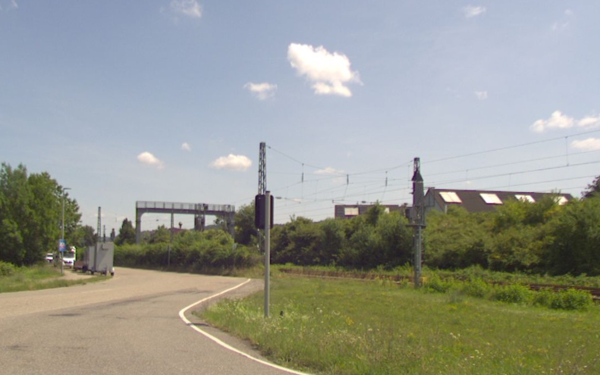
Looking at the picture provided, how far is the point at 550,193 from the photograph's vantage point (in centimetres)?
5740

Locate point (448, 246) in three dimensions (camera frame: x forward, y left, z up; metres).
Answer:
(61.58, -14.44, -5.80)

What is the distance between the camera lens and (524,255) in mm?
51710

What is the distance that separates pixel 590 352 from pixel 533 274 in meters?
41.2

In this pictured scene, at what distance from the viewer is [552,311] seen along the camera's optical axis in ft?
78.0

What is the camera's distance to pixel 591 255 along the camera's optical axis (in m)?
46.1

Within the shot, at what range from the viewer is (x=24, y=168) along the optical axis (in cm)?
5189

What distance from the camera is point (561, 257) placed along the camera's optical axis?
47.2 metres

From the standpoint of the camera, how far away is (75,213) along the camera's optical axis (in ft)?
214

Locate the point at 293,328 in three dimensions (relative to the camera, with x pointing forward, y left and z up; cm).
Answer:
(1102, 13, -256)

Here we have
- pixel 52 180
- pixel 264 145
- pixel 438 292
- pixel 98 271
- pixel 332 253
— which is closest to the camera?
pixel 438 292

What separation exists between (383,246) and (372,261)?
205 cm

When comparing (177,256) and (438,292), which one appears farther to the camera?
(177,256)

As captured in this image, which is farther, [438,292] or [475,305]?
[438,292]

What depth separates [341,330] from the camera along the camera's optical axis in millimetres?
10555

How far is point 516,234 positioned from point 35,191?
1686 inches

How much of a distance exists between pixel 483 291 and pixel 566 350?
1820 centimetres

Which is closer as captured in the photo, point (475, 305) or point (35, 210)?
point (475, 305)

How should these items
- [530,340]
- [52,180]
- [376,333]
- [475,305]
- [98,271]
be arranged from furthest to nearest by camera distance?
[52,180], [98,271], [475,305], [530,340], [376,333]

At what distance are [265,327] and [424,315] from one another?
7561mm

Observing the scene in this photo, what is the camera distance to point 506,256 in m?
52.8

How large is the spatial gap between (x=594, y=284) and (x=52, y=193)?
51.4 m

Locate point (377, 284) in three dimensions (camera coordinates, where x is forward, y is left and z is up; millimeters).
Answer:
(35619, -4481, -5549)
